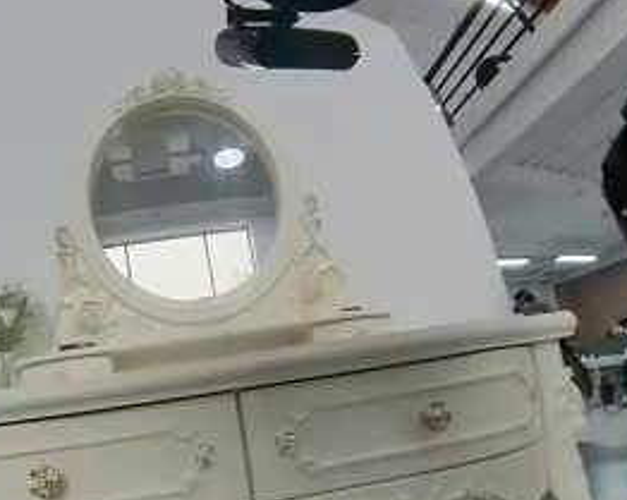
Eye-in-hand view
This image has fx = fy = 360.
<question>Identify whichever of the dressing table @ 226,455 and the spot at 13,132 lies farther from the camera.</question>
<answer>the spot at 13,132</answer>
<question>Need depth of the spot at 515,465 from the camera. A rough figure will do.</question>
<answer>384mm</answer>
<question>Along the viewing direction, how far away is the spot at 429,453? A rough figure will do.</question>
<answer>360mm</answer>
<question>Depth estimate for the spot at 216,333, please. A rough figure will do.</question>
<answer>696mm</answer>
<question>What is the distance between the dressing table @ 226,455 and the spot at 515,465, measured point to point? A rough figure will do.</question>
<answer>350mm</answer>
